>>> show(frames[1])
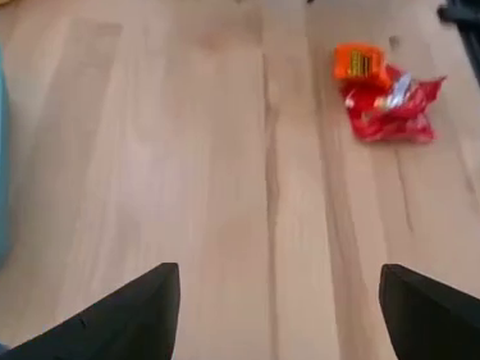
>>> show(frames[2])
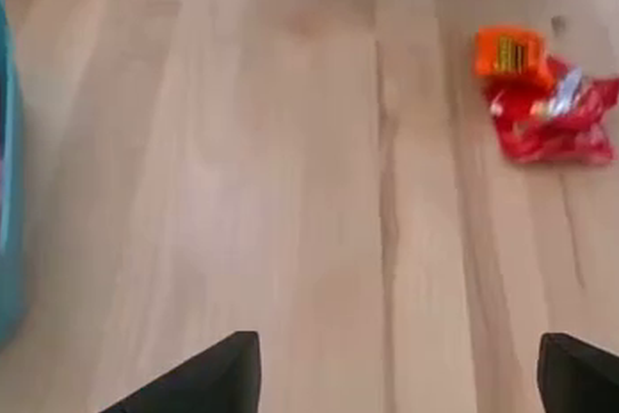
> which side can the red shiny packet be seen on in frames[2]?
Right.
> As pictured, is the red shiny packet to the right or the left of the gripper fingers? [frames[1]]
Right.
